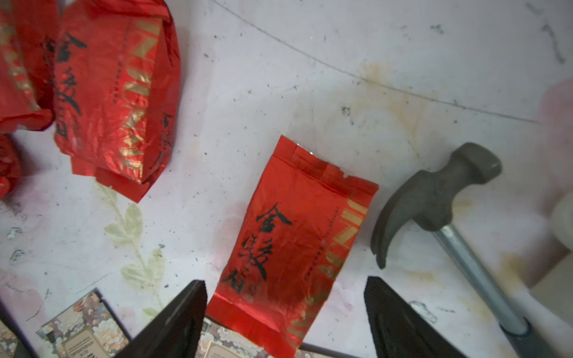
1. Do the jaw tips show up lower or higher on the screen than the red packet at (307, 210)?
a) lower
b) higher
a)
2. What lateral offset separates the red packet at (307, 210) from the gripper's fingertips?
Right 1.1 cm
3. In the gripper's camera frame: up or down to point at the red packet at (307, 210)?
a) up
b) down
a)
